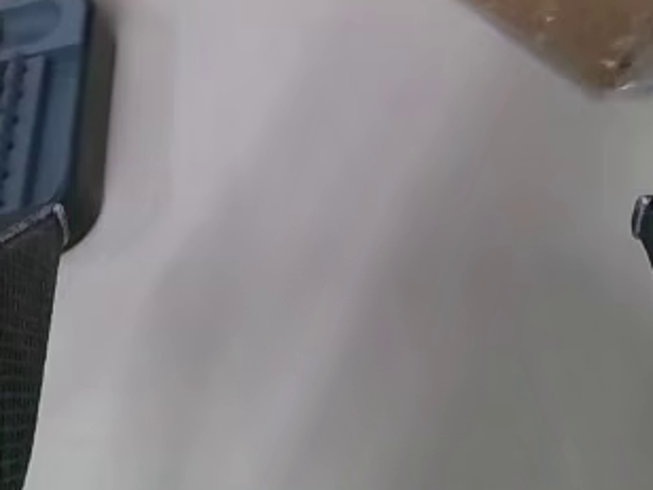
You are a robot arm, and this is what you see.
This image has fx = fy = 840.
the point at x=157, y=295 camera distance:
7.1 inches
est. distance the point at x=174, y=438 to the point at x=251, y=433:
0.6 inches
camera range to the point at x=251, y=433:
6.3 inches
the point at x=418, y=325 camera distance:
6.6 inches
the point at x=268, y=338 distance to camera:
6.7 inches
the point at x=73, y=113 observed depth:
7.6 inches
